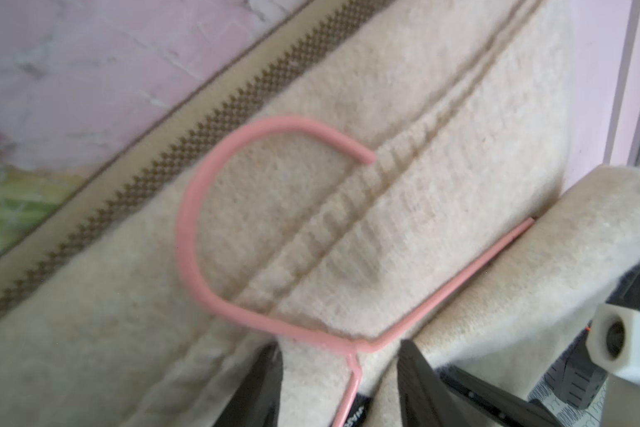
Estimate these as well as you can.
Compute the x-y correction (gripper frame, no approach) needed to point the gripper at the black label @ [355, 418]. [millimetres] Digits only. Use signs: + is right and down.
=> [7, 56]
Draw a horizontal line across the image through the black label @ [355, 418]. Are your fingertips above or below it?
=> above
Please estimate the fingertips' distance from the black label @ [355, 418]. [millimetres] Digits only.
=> 58
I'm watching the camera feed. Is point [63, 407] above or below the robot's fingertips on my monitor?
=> below
